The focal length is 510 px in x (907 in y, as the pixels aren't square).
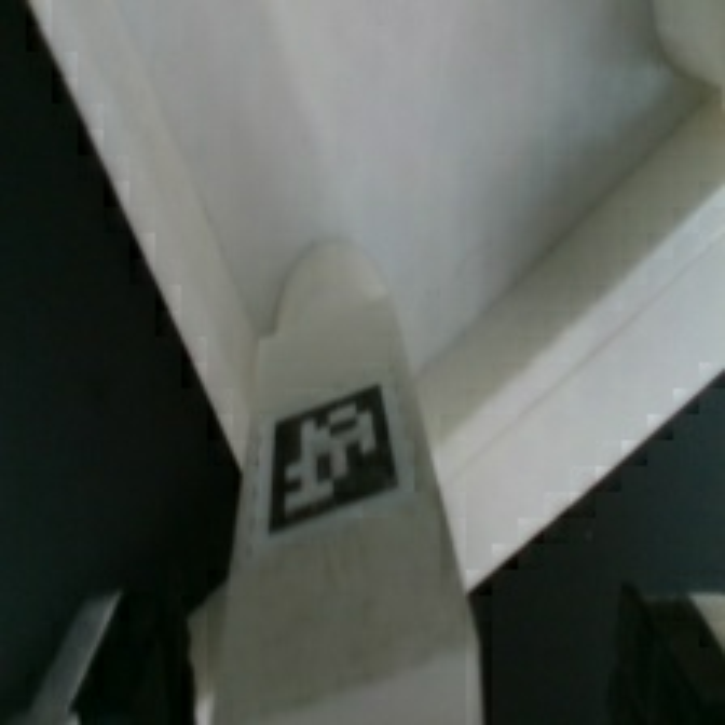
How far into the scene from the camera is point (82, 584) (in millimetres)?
159

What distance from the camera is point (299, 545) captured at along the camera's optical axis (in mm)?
74

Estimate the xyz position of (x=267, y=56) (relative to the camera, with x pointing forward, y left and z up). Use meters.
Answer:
(0.128, 0.025, 0.042)

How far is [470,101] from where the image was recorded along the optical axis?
0.14 metres

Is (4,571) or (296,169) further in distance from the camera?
(4,571)

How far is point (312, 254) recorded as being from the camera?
0.14 metres

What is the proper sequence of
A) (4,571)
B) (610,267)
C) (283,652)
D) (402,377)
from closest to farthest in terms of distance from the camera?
1. (283,652)
2. (402,377)
3. (610,267)
4. (4,571)

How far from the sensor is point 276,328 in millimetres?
143

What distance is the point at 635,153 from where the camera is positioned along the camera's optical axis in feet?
0.47

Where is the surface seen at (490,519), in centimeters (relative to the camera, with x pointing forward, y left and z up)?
(13.4, -3.2, -2.4)

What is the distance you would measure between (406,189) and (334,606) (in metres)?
0.09

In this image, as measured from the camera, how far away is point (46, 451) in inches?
5.84

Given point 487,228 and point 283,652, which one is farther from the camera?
point 487,228

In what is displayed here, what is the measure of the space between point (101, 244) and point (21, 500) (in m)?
0.05

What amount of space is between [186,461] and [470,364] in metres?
0.09

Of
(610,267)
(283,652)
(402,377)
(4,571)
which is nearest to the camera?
(283,652)

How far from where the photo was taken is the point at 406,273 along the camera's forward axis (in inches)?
5.69

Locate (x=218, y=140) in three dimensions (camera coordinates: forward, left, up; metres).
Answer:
(0.132, 0.038, 0.031)

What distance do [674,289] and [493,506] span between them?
0.173 ft

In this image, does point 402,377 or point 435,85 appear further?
point 435,85

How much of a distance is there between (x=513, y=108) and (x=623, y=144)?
0.03m

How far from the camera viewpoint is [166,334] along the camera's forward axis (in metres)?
0.14

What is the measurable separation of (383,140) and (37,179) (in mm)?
89
